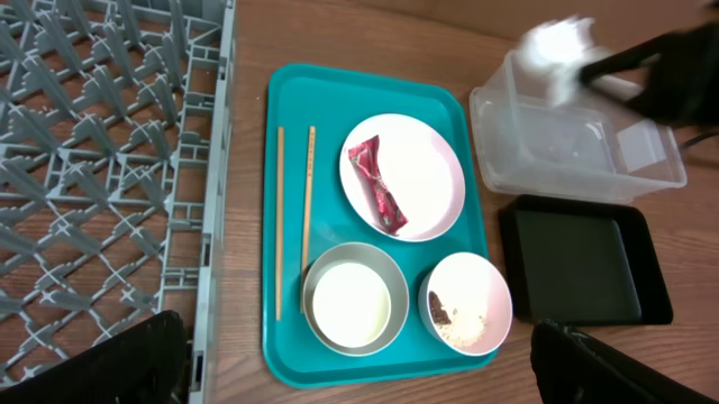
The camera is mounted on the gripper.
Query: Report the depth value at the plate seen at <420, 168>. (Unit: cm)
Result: About 52.8 cm.
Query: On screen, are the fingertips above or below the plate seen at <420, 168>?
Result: Below.
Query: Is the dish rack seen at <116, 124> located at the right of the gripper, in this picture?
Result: No.
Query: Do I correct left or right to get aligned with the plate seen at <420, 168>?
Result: Right.
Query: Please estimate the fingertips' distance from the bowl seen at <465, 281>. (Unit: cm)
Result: About 42.1 cm.
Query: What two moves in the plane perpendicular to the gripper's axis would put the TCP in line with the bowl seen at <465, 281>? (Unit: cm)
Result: Right 14.0 cm and down 23.5 cm.
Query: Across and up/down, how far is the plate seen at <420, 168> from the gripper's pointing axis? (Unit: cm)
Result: Right 8.6 cm and down 11.6 cm.
